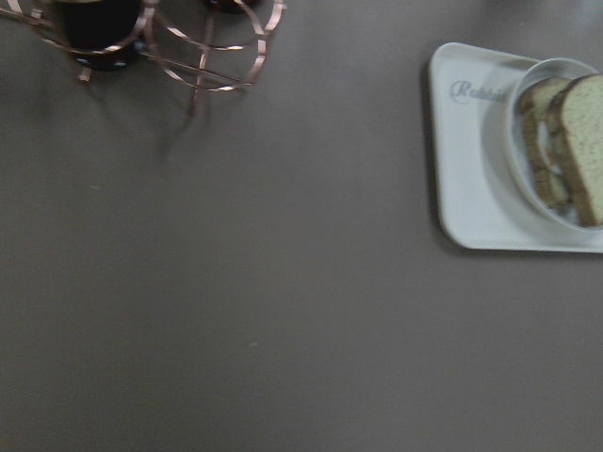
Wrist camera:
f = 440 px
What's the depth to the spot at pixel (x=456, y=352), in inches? Roughly 16.8 inches.
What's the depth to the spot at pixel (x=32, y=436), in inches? Roughly 11.9 inches.
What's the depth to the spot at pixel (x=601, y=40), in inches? Roughly 22.0 inches.
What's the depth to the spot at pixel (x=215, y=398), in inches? Roughly 13.7 inches.
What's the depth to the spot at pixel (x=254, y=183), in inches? Roughly 15.1 inches.
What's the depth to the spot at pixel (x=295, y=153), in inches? Roughly 15.7 inches.
